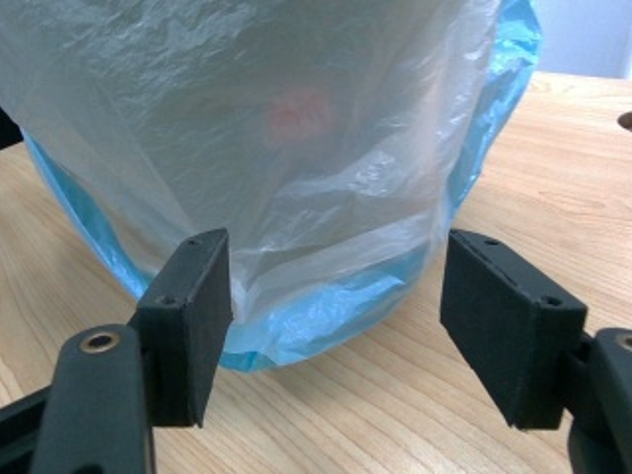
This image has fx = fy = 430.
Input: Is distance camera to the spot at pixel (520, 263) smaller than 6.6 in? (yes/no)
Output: yes
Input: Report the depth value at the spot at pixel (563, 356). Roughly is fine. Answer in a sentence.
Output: The depth of the spot at pixel (563, 356) is 3 in.
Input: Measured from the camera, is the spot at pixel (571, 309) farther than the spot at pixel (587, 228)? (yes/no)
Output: no
